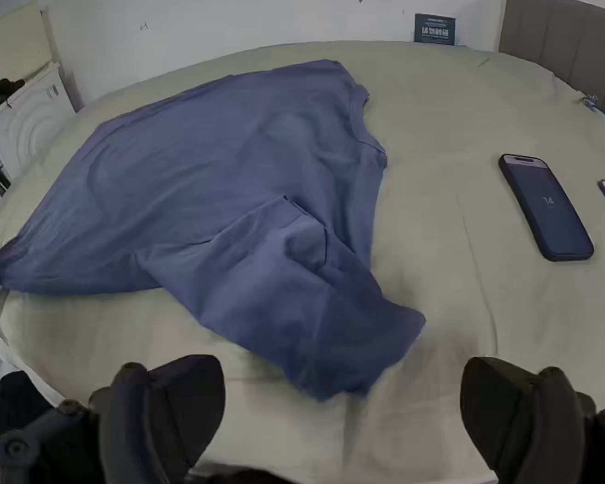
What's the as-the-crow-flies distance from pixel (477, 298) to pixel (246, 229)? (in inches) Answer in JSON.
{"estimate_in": 7.4}

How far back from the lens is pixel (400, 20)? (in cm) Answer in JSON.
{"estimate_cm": 74.7}

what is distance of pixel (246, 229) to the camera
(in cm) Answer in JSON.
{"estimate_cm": 21.6}

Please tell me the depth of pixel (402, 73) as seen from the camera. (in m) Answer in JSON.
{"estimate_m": 0.441}

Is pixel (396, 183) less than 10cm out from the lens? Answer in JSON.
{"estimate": false}

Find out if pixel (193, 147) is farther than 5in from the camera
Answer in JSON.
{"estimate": true}

